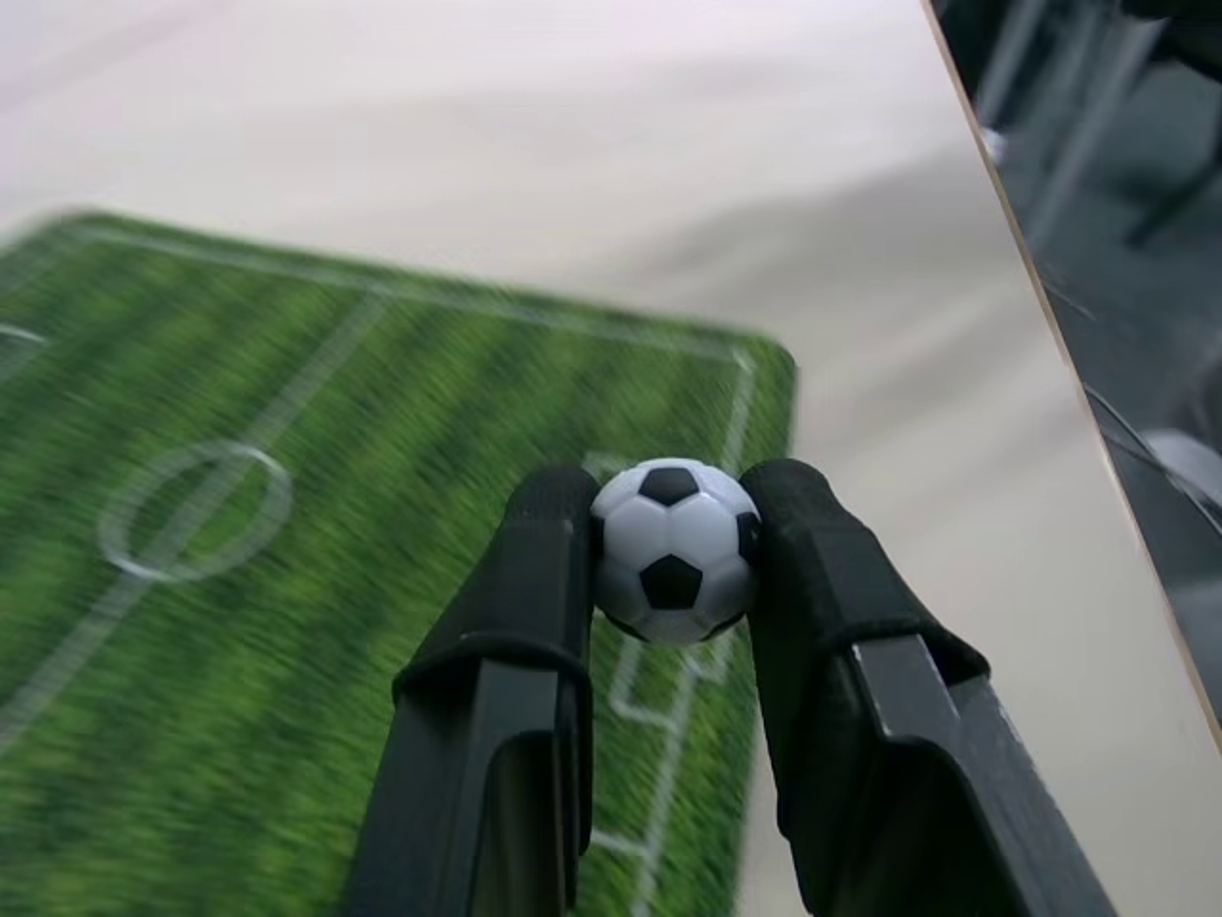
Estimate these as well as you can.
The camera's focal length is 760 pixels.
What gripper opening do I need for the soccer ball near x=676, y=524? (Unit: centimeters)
1.7
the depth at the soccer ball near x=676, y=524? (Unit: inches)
3.4
